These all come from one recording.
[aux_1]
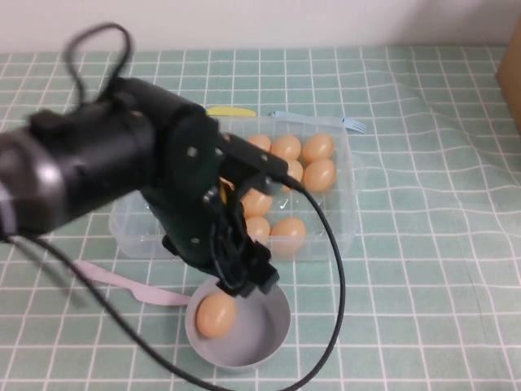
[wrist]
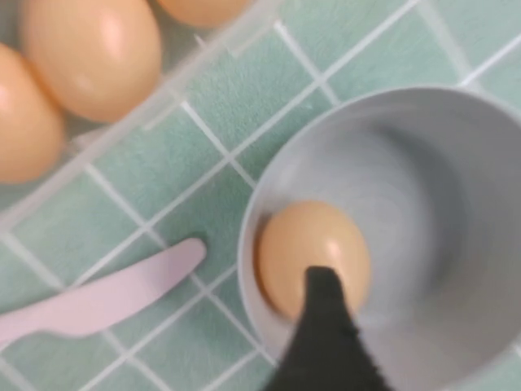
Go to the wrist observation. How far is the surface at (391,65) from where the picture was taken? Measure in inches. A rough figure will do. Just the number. 8
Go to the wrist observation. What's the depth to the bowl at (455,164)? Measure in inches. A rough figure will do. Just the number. 8
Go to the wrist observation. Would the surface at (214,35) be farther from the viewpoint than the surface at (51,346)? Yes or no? No
